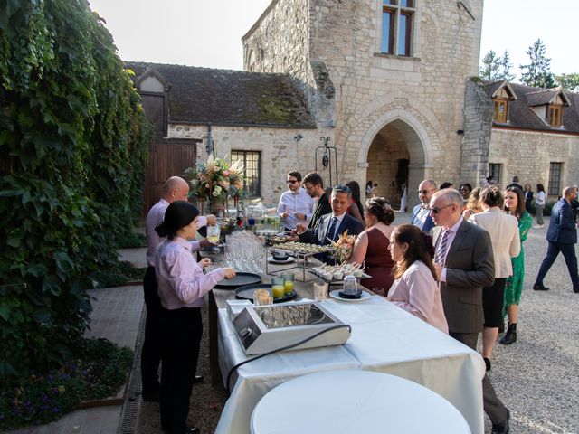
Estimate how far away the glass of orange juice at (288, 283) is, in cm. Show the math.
Endpoints: (288, 273), (288, 294)
Actual size ≈ 15.2 cm
Size in pixels = 294 - 273 = 21 px
Focal length ≈ 430 px
Distance = focal length * actual size / size in pixels = 430 * 15.2 / 21 = 311.2 cm
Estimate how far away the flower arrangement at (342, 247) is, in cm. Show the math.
Endpoints: (346, 231), (338, 263)
Actual size ≈ 27.3 cm
Size in pixels = sqrt((346 - 338)^2 + (263 - 231)^2) = 33 px
Distance = focal length * actual size / size in pixels = 430 * 27.3 / 33 = 355.7 cm
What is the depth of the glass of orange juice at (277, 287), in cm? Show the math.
Endpoints: (277, 276), (278, 299)
Actual size ≈ 15.4 cm
Size in pixels = sqrt((278 - 277)^2 + (299 - 276)^2) = 23 px
Distance = focal length * actual size / size in pixels = 430 * 15.4 / 23 = 287.9 cm
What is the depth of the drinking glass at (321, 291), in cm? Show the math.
Endpoints: (320, 281), (320, 301)
Actual size ≈ 13.5 cm
Size in pixels = 301 - 281 = 20 px
Distance = focal length * actual size / size in pixels = 430 * 13.5 / 20 = 290.2 cm
